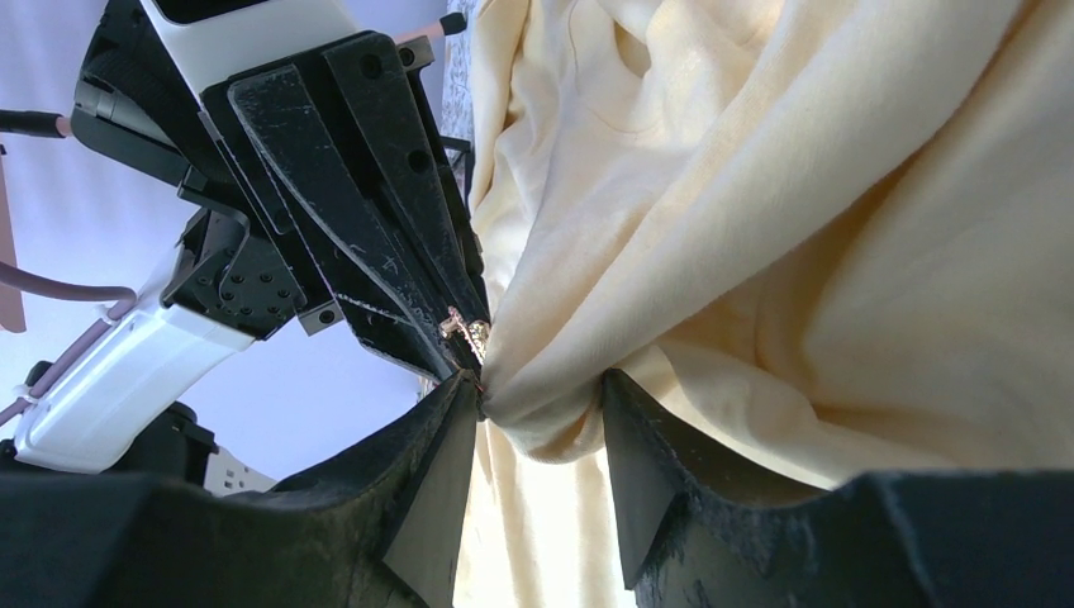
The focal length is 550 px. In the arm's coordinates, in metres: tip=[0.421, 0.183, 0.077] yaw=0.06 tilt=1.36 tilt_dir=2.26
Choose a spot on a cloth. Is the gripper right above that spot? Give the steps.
Cloth: pixel (773, 180)
Going straight down, the gripper lands at: (539, 377)
Error right in the image ≈ 0.063 m
Error up in the image ≈ 0.040 m
Image right, in the arm's axes = (cos(yaw), sin(yaw)) = (cos(0.06), sin(0.06)) = (0.998, 0.060)
Image up, in the arm's axes = (-sin(yaw), cos(yaw)) = (-0.060, 0.998)
Move = error right × image right + error up × image up = 0.063 × (0.998, 0.060) + 0.040 × (-0.060, 0.998) = (0.060, 0.044) m
Goal = tip + move = (0.421, 0.183) + (0.060, 0.044) = (0.481, 0.227) m
Distance to move = √(0.060² + 0.044²) = 0.074 m
Lined up (within 0.02 m)? 0.074 ≥ 0.02, so no
